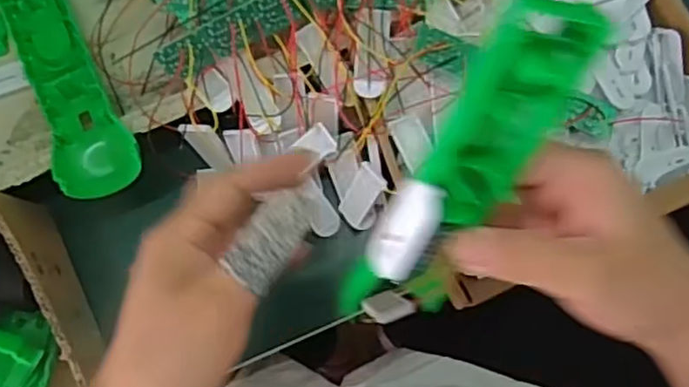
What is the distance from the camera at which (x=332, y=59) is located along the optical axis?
1.372 feet

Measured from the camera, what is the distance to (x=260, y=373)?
19.96 inches

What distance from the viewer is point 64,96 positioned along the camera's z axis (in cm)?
43.2

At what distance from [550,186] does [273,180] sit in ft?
0.405

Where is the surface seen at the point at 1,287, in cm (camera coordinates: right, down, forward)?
(-19.6, 5.4, 38.7)

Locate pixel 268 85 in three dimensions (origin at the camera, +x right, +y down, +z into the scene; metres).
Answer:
(-0.047, -0.068, 0.427)

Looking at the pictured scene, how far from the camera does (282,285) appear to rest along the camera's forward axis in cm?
45.6

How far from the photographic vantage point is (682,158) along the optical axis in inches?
16.84

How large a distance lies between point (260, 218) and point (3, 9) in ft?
0.933

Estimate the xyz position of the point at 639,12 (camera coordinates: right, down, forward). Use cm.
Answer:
(19.4, -11.8, 42.6)

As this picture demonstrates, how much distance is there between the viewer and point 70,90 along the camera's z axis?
43.0 cm

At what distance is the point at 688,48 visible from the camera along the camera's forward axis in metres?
0.422

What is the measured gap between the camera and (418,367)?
0.497m

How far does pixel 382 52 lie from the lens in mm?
407
